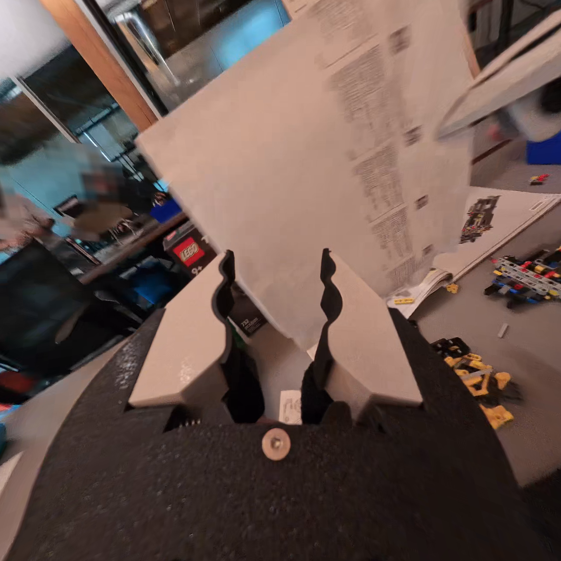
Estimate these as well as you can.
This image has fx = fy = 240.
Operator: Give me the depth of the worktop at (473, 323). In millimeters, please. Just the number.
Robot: 341
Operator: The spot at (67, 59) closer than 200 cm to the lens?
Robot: No
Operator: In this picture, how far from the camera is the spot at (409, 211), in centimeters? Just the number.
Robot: 20.9
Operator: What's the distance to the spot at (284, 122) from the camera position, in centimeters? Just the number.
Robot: 15.8
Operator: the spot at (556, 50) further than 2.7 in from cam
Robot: Yes
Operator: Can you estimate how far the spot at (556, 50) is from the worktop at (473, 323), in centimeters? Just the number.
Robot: 30.9
